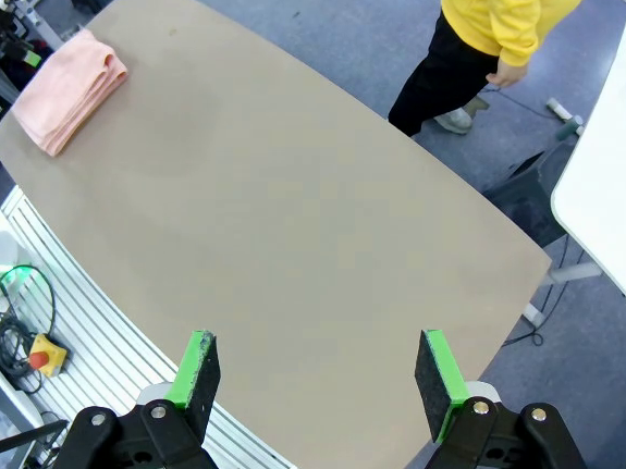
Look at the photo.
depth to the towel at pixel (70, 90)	0.693 metres
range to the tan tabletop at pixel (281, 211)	0.700 metres
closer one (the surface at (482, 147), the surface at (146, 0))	the surface at (146, 0)
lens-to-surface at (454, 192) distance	0.707 metres
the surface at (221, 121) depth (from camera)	0.736 metres
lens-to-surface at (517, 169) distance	1.585 metres
